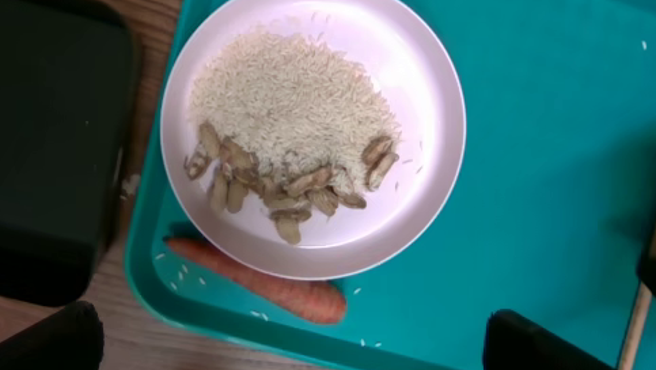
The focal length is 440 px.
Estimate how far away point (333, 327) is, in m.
0.32
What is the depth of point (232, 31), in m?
0.27
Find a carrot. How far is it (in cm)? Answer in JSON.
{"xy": [310, 298], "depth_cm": 29.1}
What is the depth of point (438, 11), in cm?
27.5
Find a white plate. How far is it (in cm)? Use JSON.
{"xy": [330, 6], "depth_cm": 26.7}
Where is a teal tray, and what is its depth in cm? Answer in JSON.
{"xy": [575, 34], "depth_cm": 27.8}
